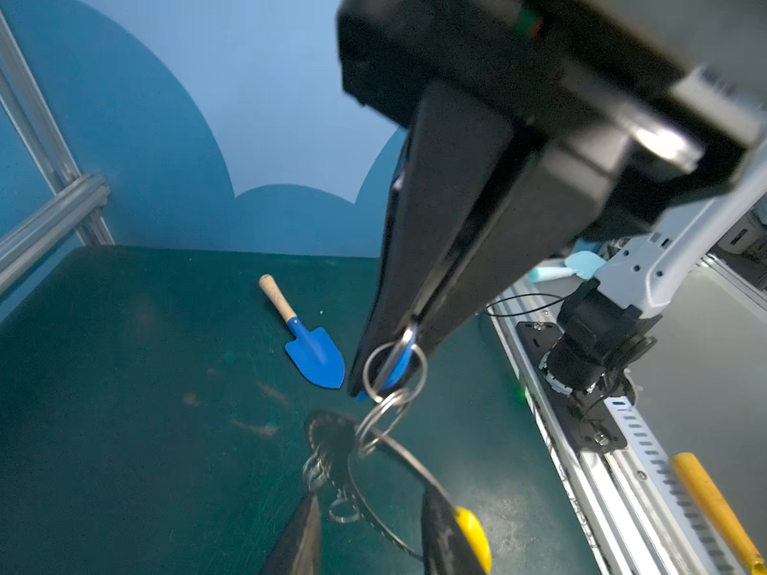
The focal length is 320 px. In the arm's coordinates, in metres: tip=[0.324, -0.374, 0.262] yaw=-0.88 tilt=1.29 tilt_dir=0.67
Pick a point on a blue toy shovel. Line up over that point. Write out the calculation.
Blue toy shovel: pixel (316, 356)
Going straight down, the gripper lands: below the image
Error right in the image ≈ -0.050 m
Error up in the image ≈ 0.253 m
Image right, in the arm's axes = (cos(yaw), sin(yaw)) = (cos(-0.88), sin(-0.88)) = (0.637, -0.771)
Image up, in the arm's axes = (-sin(yaw), cos(yaw)) = (0.771, 0.637)
Move = error right · image right + error up · image up = -0.050 · (0.637, -0.771) + 0.253 · (0.771, 0.637) = (0.163, 0.200) m
New position = tip + move = (0.324, -0.374) + (0.163, 0.200) = (0.487, -0.174) m
Distance to move = √(0.163² + 0.200²) = 0.258 m
Lined up before the move (within 0.02 m)? 0.258 ≥ 0.02, so no
